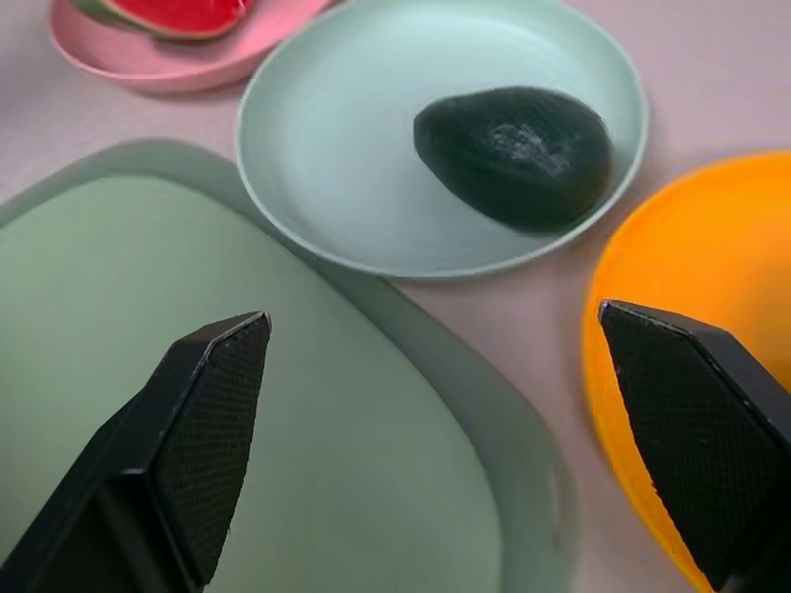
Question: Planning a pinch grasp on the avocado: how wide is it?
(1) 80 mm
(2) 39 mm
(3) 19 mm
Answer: (1) 80 mm

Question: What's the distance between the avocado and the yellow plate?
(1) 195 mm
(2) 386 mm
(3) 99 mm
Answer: (3) 99 mm

